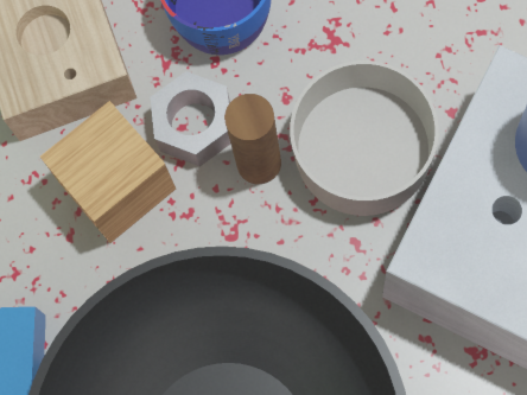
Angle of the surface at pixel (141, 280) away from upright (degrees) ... 7
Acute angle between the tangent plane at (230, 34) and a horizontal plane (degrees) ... 88
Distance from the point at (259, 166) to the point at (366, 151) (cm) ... 5
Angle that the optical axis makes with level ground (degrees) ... 74
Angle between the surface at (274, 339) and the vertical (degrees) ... 56
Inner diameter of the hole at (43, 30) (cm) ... 2
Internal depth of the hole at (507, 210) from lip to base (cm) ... 2
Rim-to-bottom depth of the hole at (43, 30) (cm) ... 1
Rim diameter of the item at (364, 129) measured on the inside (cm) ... 6
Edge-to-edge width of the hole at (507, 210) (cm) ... 1
